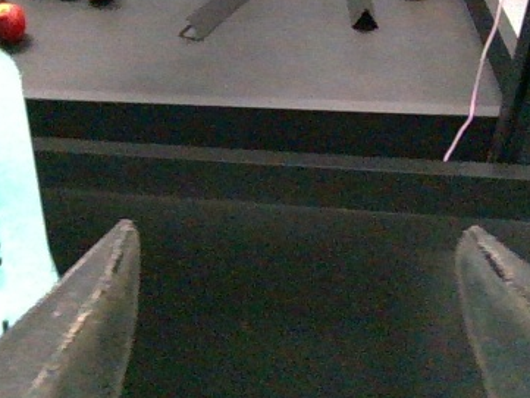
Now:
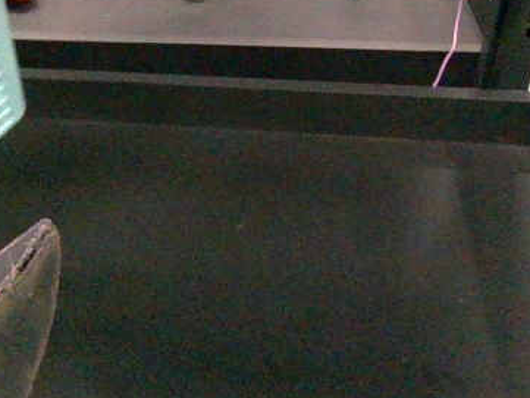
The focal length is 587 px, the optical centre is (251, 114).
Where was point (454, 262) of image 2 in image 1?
[473, 371]
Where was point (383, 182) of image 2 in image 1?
[396, 269]
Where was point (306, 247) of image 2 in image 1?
[314, 352]
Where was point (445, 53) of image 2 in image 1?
[462, 119]
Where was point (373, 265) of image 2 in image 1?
[387, 375]
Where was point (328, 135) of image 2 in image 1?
[336, 209]
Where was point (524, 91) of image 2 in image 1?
out of view
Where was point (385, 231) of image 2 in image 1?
[399, 331]
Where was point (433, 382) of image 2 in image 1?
out of view
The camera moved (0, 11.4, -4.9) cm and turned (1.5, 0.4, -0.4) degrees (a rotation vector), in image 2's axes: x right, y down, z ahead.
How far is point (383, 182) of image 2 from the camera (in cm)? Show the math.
Match in image 1: (396, 269)
Lens distortion: small
Corrected for the turn = (396, 269) rotated by (-1.5, -0.4, 0.4) degrees = (392, 286)
Parallax in y = 286 - 182 = 104 px
Pixels from centre = 286 - 114 = 172 px
Depth = (focal length * move down - pixels from centre * move ahead) / parallax = (587 * 11.4 - 172 * (-4.9)) / 104 = (6691.8 - (-842.8)) / 104 = 7534.6 / 104 = 72.4 cm
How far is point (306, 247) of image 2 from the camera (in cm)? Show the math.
Match in image 1: (314, 352)
Lens distortion: small
Corrected for the turn = (314, 352) rotated by (-1.5, -0.4, 0.4) degrees = (309, 370)
Parallax in y = 370 - 247 = 123 px
Pixels from centre = 370 - 114 = 256 px
Depth = (focal length * move down - pixels from centre * move ahead) / parallax = (587 * 11.4 - 256 * (-4.9)) / 123 = (6691.8 - (-1254.4)) / 123 = 7946.2 / 123 = 64.6 cm
